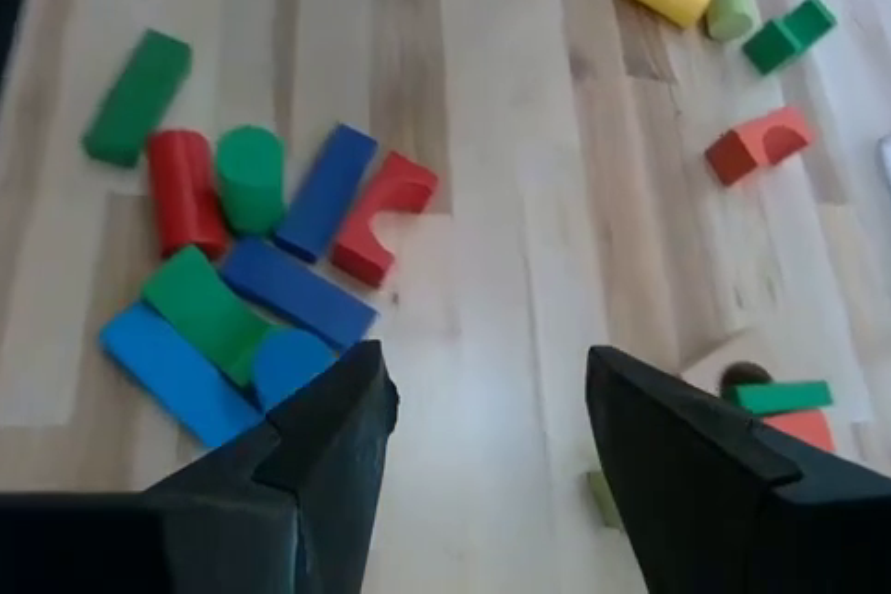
Sliding the green round block at (249, 152) straight sideways out of the frame, which way is the shorter trip, right or left?
left
If the long blue block at (320, 209) and the green bar at (139, 98) were swept rightward together in the camera's view, which of the long blue block at (320, 209) or the green bar at (139, 98) would be at the back, liable to be bumped from behind?
the green bar
Tapping the green bar at (139, 98) on its left side as the camera sees it: will that move the green bar at (139, 98) away from the long blue block at (320, 209)?
no
If the green round block at (249, 152) were pushed directly away from the centre of the photo, which way would it move in the image, left or right?
left
